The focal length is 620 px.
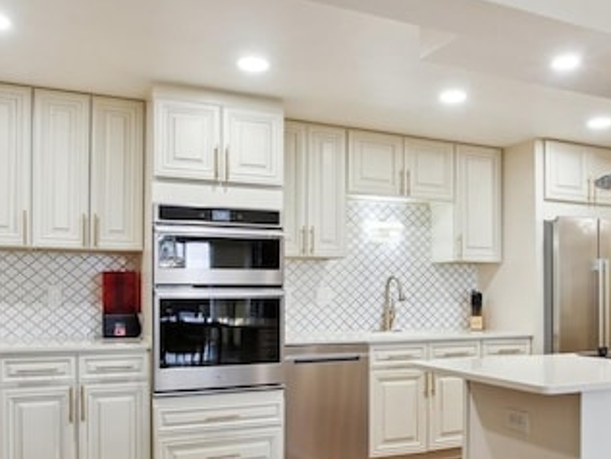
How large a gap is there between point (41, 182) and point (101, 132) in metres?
0.46

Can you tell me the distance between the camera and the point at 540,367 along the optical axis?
2315mm

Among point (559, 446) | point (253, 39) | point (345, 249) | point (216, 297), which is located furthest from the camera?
point (345, 249)

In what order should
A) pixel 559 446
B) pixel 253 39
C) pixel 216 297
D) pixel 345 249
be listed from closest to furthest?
pixel 559 446 → pixel 253 39 → pixel 216 297 → pixel 345 249

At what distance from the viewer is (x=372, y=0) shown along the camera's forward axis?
6.71 ft

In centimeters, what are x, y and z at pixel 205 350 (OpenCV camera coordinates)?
(-58, 71, 359)

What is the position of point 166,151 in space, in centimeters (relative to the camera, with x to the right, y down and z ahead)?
(-77, -43, 363)

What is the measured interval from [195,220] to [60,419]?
1303 millimetres

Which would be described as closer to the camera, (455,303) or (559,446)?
(559,446)

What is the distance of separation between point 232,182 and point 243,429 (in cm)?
146

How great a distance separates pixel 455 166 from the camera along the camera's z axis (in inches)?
187

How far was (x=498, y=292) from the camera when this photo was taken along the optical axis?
16.0ft

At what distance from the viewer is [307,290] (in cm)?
450

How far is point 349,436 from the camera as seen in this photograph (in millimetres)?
3904

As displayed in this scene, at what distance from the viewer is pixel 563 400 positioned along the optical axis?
200 cm

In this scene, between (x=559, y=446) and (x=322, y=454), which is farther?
(x=322, y=454)

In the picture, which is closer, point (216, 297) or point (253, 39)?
point (253, 39)

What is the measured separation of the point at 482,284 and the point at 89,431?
3.21 meters

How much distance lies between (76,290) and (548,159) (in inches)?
135

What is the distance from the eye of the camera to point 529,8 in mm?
2091

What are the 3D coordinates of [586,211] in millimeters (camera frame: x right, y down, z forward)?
(2180, -136, 4723)

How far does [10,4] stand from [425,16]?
170 centimetres

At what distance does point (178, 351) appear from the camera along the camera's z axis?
353 cm
